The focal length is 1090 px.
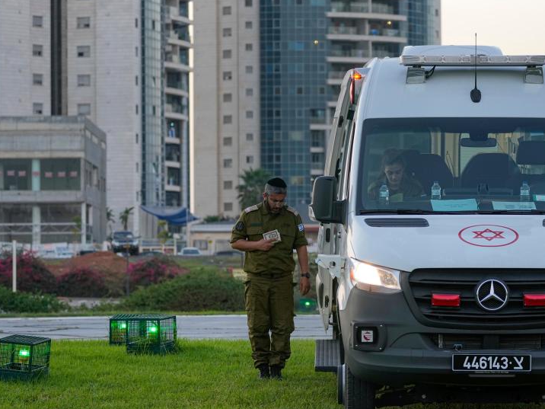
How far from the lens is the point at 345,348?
7.86m

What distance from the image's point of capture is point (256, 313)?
10.9 metres

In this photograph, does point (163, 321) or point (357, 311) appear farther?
point (163, 321)

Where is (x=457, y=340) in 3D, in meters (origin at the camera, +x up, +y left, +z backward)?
(-0.94, -1.27, -7.47)

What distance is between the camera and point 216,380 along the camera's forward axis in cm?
1072

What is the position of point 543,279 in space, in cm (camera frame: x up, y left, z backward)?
(-51, -186, -742)

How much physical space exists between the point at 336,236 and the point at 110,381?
279 centimetres

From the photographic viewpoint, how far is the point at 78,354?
1298 centimetres

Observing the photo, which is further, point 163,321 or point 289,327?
point 163,321

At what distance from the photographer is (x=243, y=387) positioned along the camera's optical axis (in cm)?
1028

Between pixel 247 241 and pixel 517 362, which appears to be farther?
pixel 247 241

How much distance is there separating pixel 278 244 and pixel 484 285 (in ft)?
12.6

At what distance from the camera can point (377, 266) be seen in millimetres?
7625

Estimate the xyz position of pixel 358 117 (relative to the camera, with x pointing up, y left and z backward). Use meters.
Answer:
(0.70, -0.70, -8.80)

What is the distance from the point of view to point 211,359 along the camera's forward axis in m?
12.7

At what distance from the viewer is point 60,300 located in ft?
116

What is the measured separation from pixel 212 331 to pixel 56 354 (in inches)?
241

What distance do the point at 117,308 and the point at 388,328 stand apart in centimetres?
2294

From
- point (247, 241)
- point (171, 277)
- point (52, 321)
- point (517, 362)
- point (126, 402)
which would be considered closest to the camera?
point (517, 362)

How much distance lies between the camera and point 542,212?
814 cm

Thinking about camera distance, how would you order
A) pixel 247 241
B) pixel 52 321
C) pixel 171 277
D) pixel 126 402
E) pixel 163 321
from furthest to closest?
pixel 171 277 → pixel 52 321 → pixel 163 321 → pixel 247 241 → pixel 126 402

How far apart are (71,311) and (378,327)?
2255 cm

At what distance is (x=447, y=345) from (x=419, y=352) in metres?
0.20
